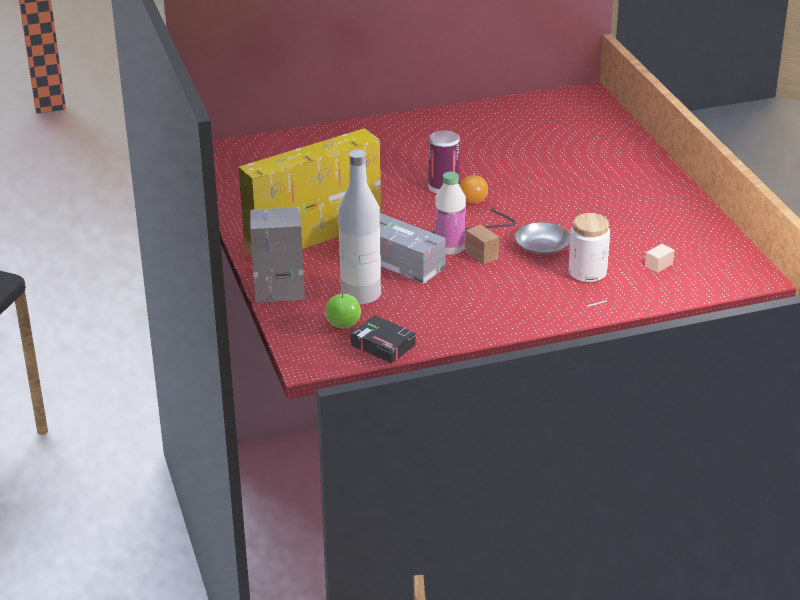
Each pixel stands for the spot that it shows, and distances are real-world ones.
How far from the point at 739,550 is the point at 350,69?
1370 mm

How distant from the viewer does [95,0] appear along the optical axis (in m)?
6.40

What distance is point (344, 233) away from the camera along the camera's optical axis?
9.741 ft

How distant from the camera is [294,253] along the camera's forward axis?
3.00 m

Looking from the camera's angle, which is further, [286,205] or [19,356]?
[19,356]

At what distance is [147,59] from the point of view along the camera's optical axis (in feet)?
9.69

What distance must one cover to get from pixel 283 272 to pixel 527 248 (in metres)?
0.49

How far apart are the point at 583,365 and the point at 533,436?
151 mm

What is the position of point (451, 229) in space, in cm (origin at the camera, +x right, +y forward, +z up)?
(10.1, 315.4, 13.8)

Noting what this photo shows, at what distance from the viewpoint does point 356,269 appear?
3.00 meters

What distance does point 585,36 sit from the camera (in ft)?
12.27

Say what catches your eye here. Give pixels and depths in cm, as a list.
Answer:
- box [308, 184]: 313.7 cm

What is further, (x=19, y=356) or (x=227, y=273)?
(x=19, y=356)

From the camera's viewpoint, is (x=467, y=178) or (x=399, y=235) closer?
(x=399, y=235)

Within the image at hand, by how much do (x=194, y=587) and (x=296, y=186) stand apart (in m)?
1.05

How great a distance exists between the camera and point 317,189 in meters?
3.16

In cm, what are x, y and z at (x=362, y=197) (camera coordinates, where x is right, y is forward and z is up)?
(-6.8, 293.4, 18.6)

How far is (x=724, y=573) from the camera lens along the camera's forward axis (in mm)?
3014
